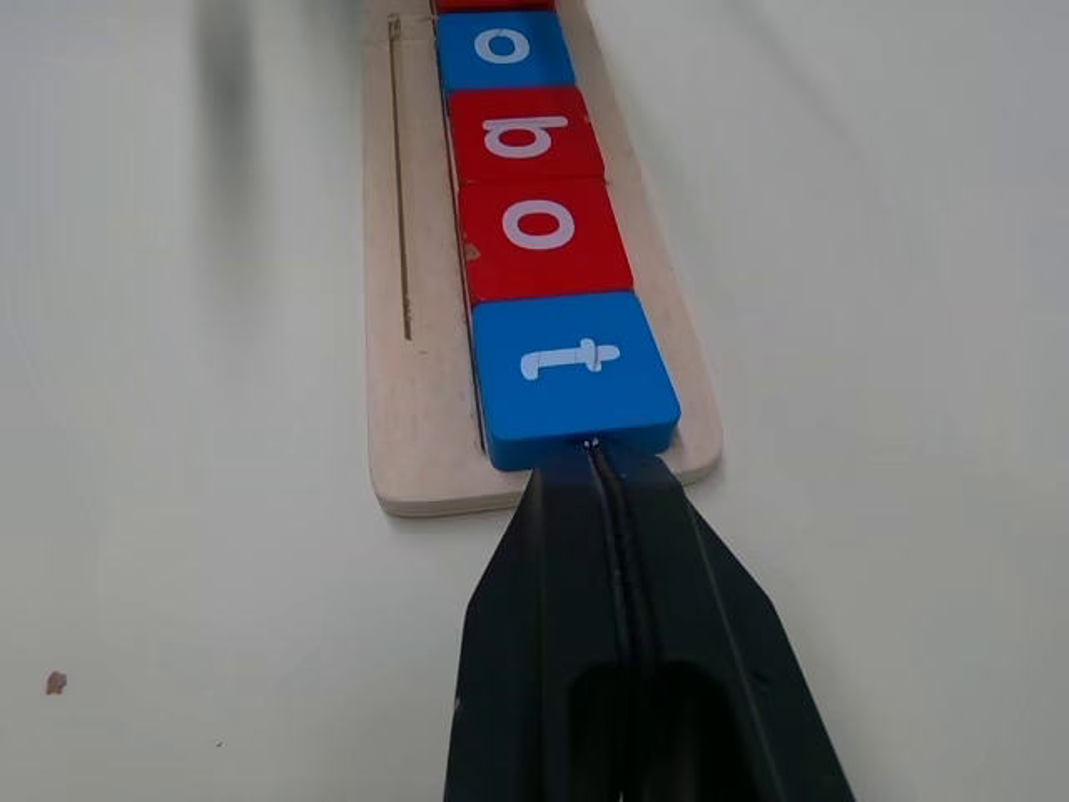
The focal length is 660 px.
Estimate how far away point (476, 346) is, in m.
0.119
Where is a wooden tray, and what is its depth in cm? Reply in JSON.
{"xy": [431, 468], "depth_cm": 11.6}
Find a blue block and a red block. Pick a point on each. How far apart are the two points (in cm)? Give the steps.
Blue block: pixel (570, 366), depth: about 11.6 cm
Red block: pixel (543, 238), depth: about 13.2 cm
Difference across the image: about 2.7 cm
Depth difference = 13.2 - 11.6 = 1.6 cm
Total distance = sqrt(difference across the image^2 + depth difference^2) = sqrt(2.7^2 + 1.6^2) = 3.1 cm
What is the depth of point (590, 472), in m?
0.082
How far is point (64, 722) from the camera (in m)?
0.100
